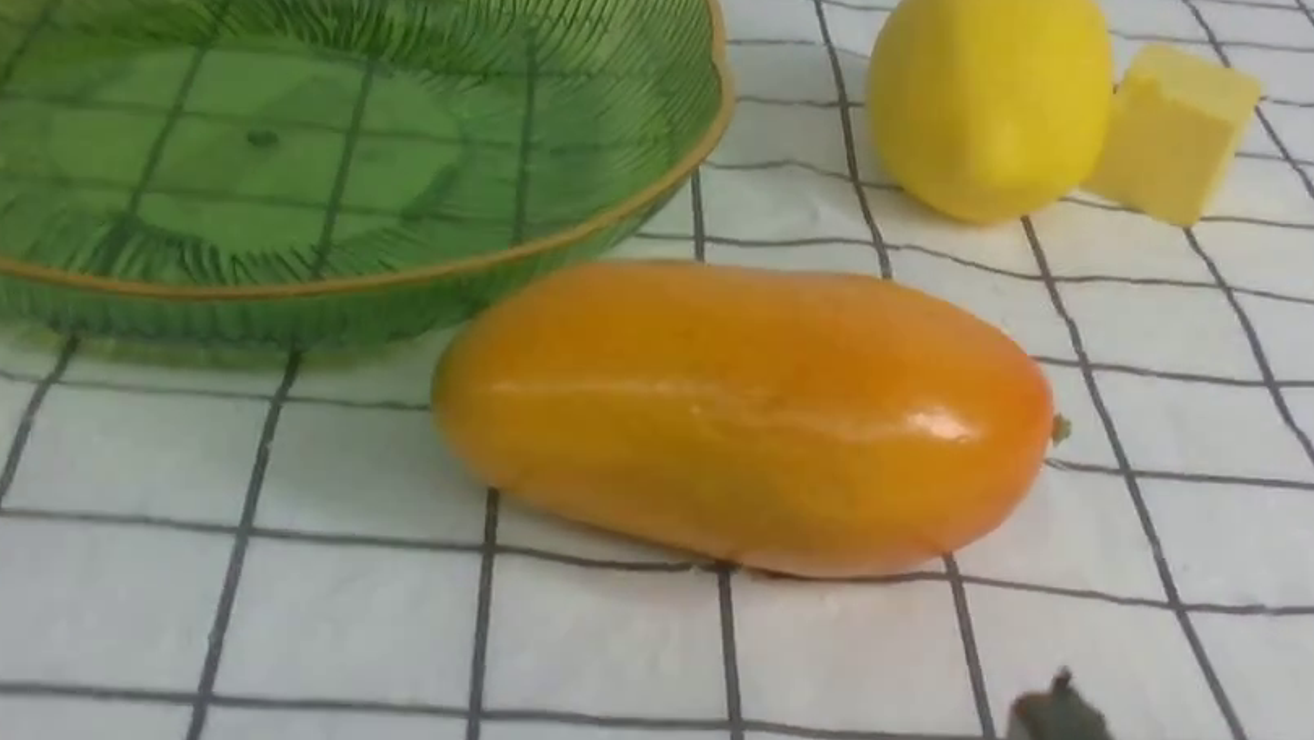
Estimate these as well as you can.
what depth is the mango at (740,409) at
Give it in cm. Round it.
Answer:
I'd say 27 cm.
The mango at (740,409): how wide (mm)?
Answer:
Approximately 57 mm.
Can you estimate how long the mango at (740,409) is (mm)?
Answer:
Roughly 116 mm.
